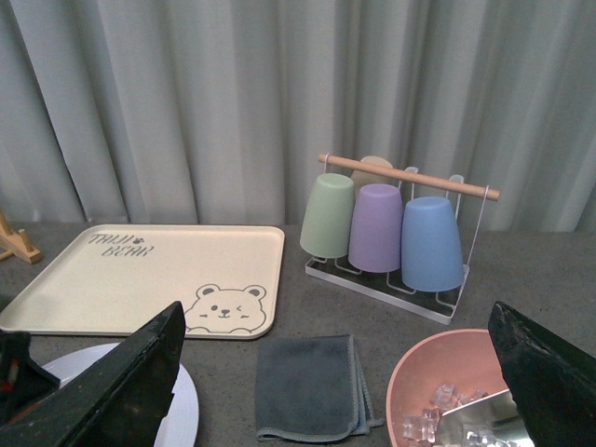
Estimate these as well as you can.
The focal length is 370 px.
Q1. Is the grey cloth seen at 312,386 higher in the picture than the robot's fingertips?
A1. No

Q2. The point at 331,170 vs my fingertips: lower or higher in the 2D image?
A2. Higher

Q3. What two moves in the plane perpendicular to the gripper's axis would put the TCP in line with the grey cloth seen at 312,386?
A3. 0.007 m right and 0.292 m down

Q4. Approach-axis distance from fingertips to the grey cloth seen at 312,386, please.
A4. Approx. 0.194 m

